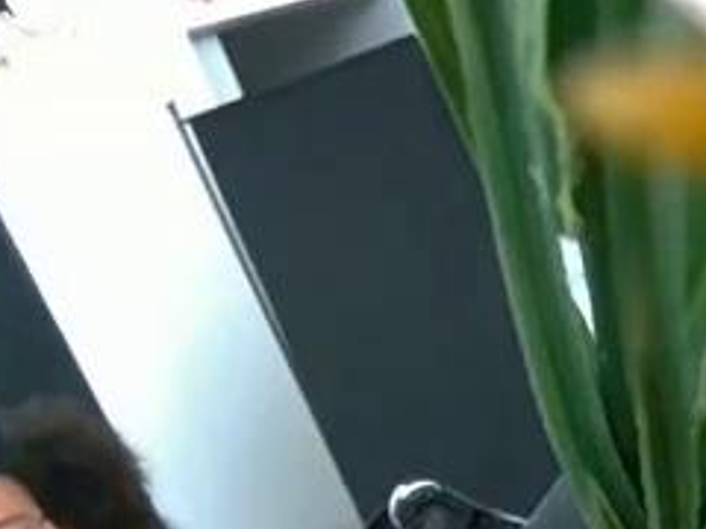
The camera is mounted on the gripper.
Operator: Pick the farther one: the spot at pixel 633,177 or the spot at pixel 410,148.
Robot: The spot at pixel 410,148
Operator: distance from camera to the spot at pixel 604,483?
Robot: 76 millimetres
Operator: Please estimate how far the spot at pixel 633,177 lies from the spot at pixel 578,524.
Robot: 32 millimetres
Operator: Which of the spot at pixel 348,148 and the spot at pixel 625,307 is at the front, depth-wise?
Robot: The spot at pixel 625,307
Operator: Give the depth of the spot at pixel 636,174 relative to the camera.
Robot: 69 millimetres
